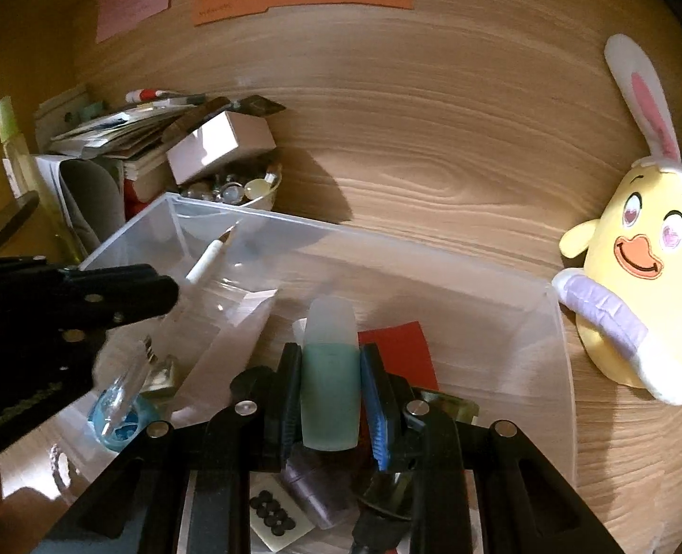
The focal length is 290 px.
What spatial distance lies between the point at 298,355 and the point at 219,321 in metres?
0.109

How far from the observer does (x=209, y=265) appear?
0.505ft

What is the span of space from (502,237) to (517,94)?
140 millimetres

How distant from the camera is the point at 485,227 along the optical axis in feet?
0.846

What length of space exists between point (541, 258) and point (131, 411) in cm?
36.2

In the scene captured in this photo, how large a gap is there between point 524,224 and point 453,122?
0.395ft

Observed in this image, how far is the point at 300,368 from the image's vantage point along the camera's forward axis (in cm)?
11.2

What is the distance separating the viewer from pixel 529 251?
254mm

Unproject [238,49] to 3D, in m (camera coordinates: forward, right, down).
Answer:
(0.197, -0.092, -0.213)

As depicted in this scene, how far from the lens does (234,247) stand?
18.7 centimetres

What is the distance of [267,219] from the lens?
16.1 cm

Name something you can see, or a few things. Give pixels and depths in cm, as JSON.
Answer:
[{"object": "dark tube", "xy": [314, 487], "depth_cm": 10.5}, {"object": "frosted cap", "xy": [330, 323], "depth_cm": 13.0}, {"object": "red card", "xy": [404, 350], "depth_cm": 15.2}, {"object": "pen", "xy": [208, 261], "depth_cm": 15.3}]

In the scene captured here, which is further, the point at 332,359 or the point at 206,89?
the point at 206,89

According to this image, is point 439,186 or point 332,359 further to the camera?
point 439,186

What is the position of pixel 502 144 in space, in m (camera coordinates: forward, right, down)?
(0.202, 0.139, -0.113)

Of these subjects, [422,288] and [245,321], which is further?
[245,321]

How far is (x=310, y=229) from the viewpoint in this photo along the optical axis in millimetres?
156

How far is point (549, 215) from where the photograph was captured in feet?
0.740
